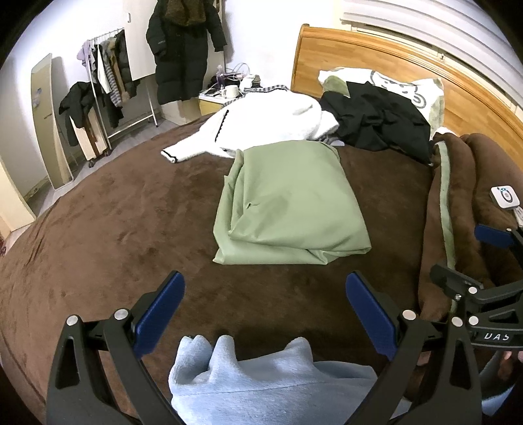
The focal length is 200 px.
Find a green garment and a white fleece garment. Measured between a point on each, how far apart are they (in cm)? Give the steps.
Green garment: at (287, 207), depth: about 38.6 cm
White fleece garment: at (278, 115), depth: about 53.2 cm
Difference in the image plane: about 27.5 cm
Depth difference = 53.2 - 38.6 = 14.6 cm
Distance = sqrt(difference in the image plane^2 + depth difference^2) = sqrt(27.5^2 + 14.6^2) = 31.1 cm
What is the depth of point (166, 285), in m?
0.089
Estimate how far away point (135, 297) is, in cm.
29.1
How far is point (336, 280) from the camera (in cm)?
33.4
